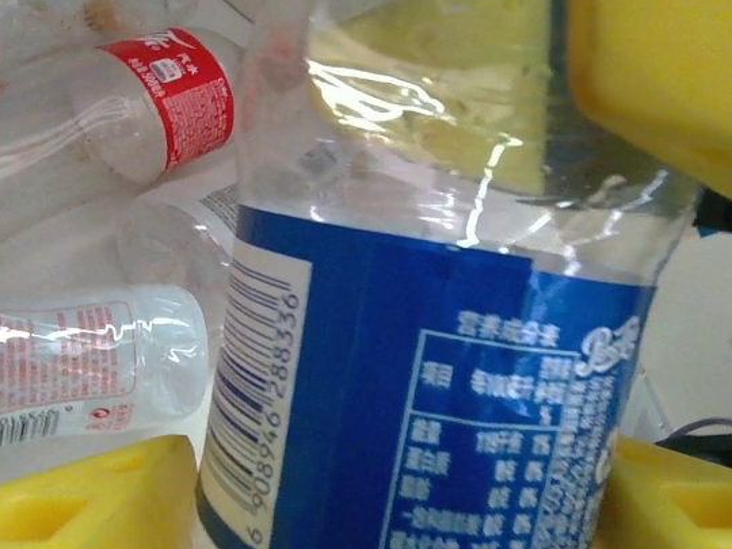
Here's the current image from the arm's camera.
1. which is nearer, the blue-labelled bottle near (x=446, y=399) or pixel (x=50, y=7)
blue-labelled bottle near (x=446, y=399)
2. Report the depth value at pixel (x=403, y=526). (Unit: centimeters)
6.2
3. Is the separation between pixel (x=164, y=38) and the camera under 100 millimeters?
Nope
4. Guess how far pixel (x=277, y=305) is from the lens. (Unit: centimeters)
6.7
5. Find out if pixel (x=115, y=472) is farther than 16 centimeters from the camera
Nope
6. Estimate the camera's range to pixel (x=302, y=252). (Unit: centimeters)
6.4
